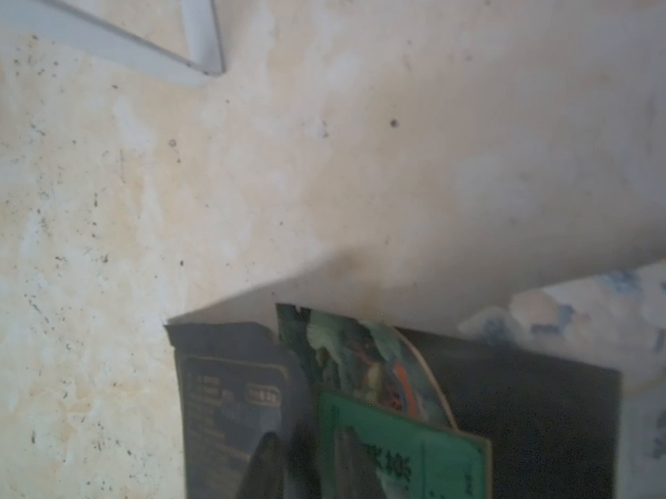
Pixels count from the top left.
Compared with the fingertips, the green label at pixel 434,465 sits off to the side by 2.9 cm to the right.
